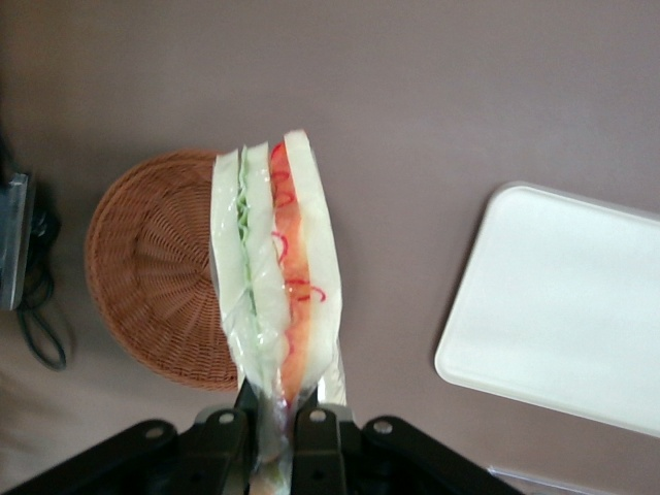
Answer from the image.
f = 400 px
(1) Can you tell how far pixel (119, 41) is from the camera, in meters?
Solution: ~0.451 meters
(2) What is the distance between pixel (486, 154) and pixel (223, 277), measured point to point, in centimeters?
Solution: ~39.3 centimeters
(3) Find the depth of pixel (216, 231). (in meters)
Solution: ~0.155 meters
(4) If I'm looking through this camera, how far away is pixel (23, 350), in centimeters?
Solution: ~57.2 centimeters
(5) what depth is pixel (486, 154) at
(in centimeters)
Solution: ~45.3 centimeters
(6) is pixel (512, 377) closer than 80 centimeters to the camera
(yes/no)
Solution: Yes
